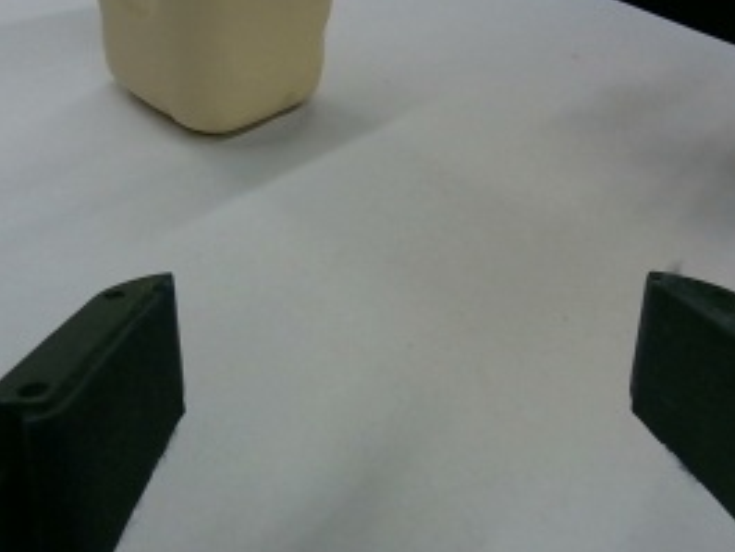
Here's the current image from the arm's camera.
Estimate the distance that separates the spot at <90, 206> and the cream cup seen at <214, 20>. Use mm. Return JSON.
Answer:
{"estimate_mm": 84}
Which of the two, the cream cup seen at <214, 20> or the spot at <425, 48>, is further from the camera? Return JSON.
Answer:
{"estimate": "spot at <425, 48>"}
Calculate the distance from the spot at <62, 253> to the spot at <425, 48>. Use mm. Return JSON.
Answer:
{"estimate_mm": 266}
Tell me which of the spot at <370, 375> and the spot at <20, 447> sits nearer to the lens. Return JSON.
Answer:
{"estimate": "spot at <20, 447>"}
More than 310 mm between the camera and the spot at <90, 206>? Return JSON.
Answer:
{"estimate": false}
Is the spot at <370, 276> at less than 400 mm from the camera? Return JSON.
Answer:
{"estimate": true}
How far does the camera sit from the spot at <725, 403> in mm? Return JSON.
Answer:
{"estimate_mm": 79}
